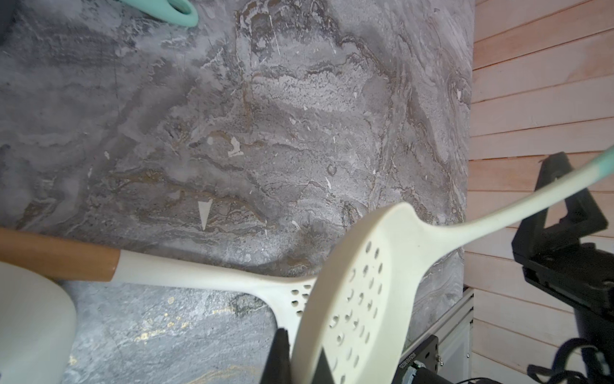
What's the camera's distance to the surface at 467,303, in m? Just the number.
0.55
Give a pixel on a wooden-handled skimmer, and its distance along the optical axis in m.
203,271, 0.16 m
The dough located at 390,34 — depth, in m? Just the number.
not in frame
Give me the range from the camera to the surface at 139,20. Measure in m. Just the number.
0.14
